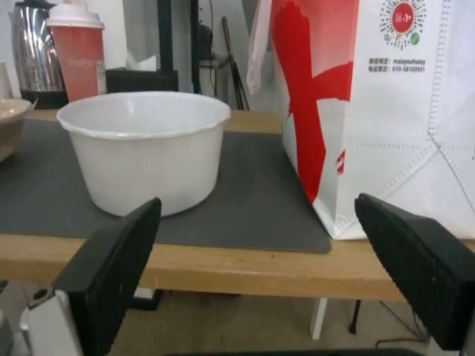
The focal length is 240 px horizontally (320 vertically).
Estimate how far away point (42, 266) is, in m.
0.248
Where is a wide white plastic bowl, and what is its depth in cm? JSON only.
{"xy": [143, 149], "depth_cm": 26.3}
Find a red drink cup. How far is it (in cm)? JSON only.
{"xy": [78, 52], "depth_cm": 42.2}
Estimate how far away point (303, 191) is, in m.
0.389
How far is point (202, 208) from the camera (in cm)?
33.5
